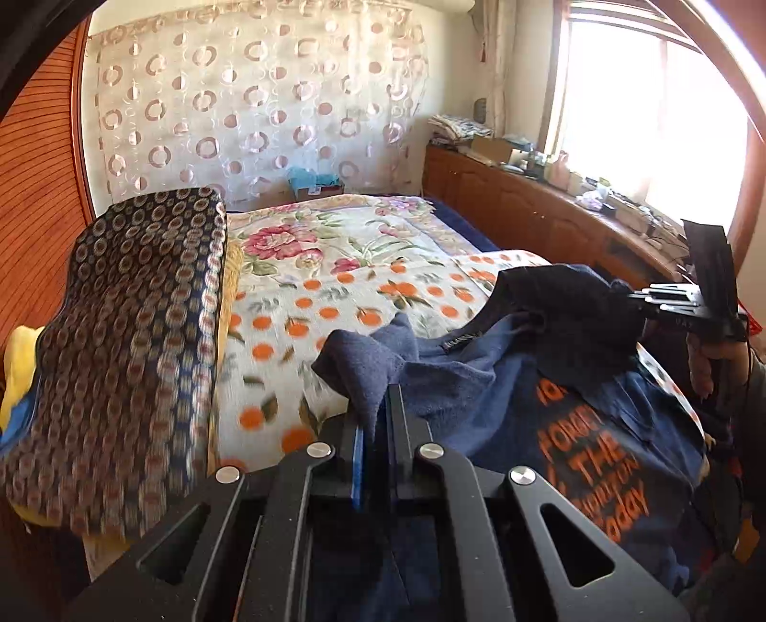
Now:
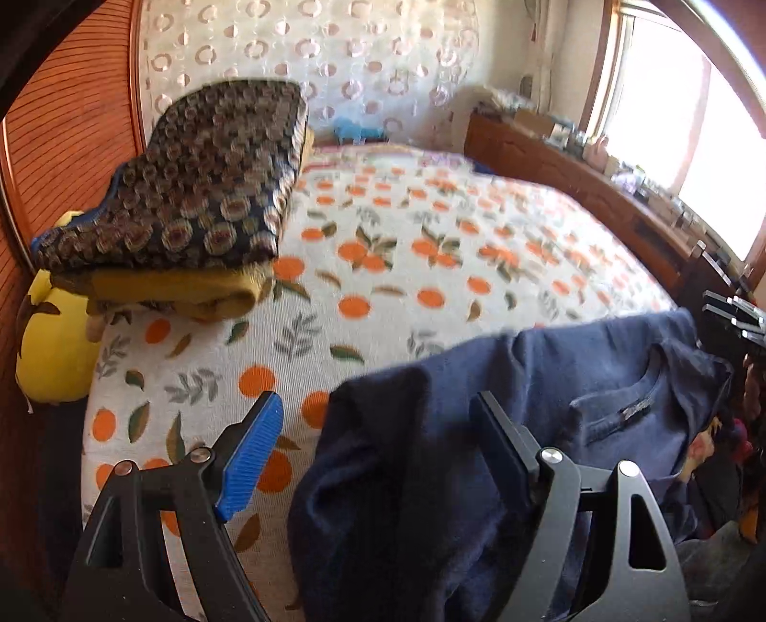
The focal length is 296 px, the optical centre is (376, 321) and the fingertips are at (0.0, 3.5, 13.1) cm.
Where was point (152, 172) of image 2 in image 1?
[67, 363]
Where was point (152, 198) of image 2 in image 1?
[73, 408]
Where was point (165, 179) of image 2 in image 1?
[82, 373]
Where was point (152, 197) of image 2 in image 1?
[73, 403]
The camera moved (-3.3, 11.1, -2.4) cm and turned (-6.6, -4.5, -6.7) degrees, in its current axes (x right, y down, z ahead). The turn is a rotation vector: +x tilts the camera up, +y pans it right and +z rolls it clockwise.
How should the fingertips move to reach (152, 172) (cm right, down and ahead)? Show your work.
Same point in image 1: (67, 363)
Lens distortion: too large to triangulate
Depth ≈ 17.4 cm
Right of the camera ≈ -19.2 cm
Down from the camera ≈ -12.7 cm
From the fingertips = (right, down, depth) - fingertips = (-19.2, -12.7, 17.4) - (0.0, 3.5, 13.1) = (-19.2, -16.2, 4.3) cm
Would closing now pinch that exact spot? no
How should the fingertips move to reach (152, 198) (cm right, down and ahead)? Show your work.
Same point in image 1: (73, 408)
Lens distortion: too large to triangulate
Depth ≈ 16.2 cm
Right of the camera ≈ -17.0 cm
Down from the camera ≈ -9.3 cm
From the fingertips = (right, down, depth) - fingertips = (-17.0, -9.3, 16.2) - (0.0, 3.5, 13.1) = (-17.0, -12.8, 3.1) cm
Would closing now pinch that exact spot? no
